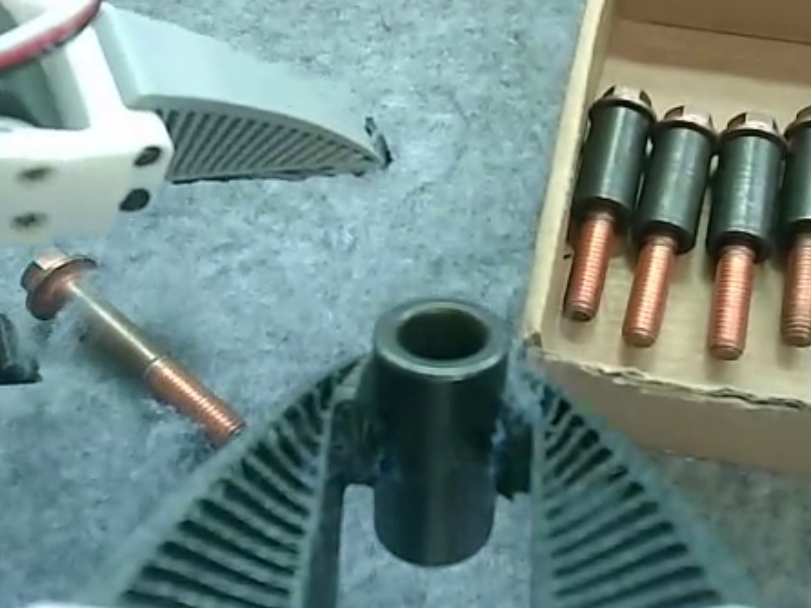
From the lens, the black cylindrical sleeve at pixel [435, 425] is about 11 centimeters away.
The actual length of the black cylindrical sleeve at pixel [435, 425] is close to 4 centimeters.
